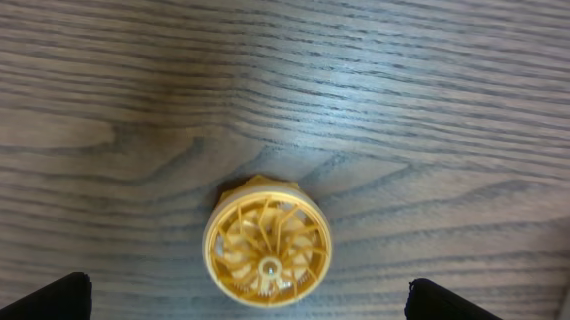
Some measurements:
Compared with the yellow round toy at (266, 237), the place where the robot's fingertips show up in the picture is lower.
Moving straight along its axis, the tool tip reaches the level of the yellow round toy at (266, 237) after 31mm.
